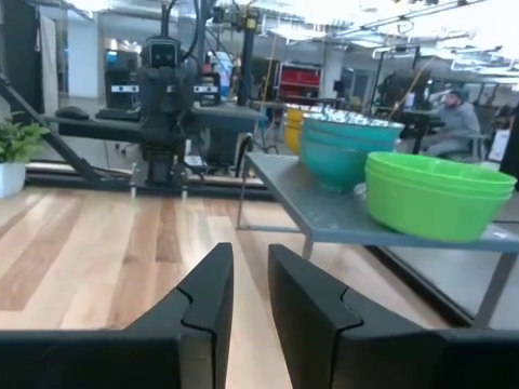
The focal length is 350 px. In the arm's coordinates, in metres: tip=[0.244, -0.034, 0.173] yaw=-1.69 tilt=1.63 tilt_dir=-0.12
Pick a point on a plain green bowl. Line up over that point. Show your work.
Plain green bowl: pixel (429, 214)
Spot straight below the gripper: below the image
Offset right in the image ≈ 0.173 m
Offset up in the image ≈ 0.177 m
Image right, in the arm's axes = (cos(yaw), sin(yaw)) = (cos(-1.69), sin(-1.69)) = (-0.119, -0.993)
Image up, in the arm's axes = (-sin(yaw), cos(yaw)) = (0.993, -0.119)
Move = offset right × image right + offset up × image up = 0.173 × (-0.119, -0.993) + 0.177 × (0.993, -0.119) = (0.155, -0.193) m
Goal = tip + move = (0.244, -0.034) + (0.155, -0.193) = (0.399, -0.227) m
Distance to move = √(0.155² + (-0.193)²) = 0.248 m
Lined up already (within 0.02 m)? 0.248 ≥ 0.02, so no
